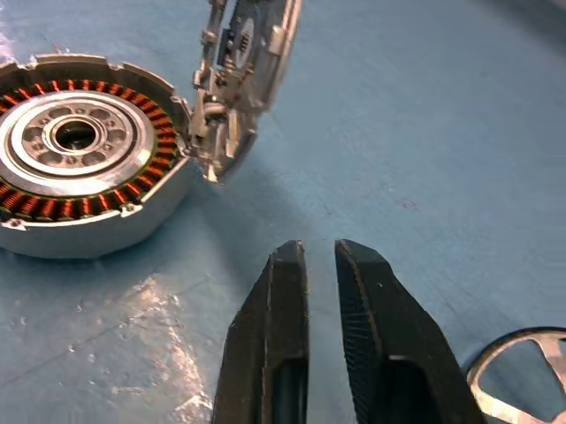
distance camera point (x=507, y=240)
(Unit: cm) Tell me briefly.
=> Somewhere near 19.6 centimeters.
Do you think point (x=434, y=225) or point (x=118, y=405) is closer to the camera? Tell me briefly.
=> I'd say point (x=118, y=405).
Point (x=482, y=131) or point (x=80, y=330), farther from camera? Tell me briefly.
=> Point (x=482, y=131).
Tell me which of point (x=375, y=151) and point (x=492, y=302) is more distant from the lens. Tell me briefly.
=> Point (x=375, y=151), it's more distant.
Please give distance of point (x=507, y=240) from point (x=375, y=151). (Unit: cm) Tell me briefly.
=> That's roughly 9.0 centimeters.
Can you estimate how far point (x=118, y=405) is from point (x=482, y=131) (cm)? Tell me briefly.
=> I get 28.0 centimeters.
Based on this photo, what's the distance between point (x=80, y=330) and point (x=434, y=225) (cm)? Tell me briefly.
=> The distance is about 17.3 centimeters.
